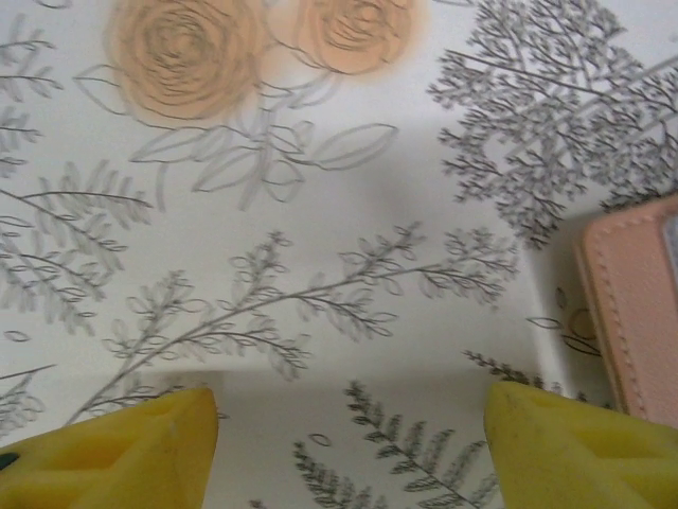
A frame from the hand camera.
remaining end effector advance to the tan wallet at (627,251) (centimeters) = 1
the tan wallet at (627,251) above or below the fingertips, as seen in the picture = above
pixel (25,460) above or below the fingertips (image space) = below
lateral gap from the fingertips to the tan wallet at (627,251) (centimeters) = right: 6
